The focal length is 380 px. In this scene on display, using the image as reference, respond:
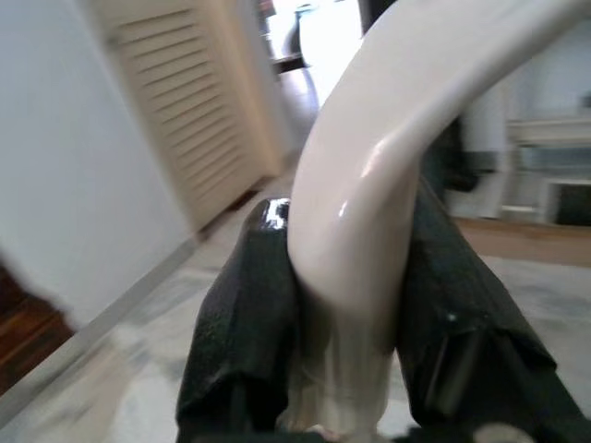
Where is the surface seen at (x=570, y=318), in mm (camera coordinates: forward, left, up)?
(876, -636, -245)

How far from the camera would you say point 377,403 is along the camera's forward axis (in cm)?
8.1

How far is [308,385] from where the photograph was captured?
77 mm

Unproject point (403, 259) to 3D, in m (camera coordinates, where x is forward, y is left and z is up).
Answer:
(0.061, -0.017, -0.007)

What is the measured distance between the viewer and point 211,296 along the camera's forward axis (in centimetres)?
6.0

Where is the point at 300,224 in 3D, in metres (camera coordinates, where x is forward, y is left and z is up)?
(0.061, 0.000, -0.002)

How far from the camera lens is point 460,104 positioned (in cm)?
6.1

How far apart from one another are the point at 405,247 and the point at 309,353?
2.8cm

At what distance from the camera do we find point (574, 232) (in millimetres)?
931

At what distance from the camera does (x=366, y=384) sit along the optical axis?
7.6 cm

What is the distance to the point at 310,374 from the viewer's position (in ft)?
0.246

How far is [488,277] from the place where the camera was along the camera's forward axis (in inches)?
2.42

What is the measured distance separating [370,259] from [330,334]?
0.69 inches

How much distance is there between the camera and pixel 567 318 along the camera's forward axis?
877mm
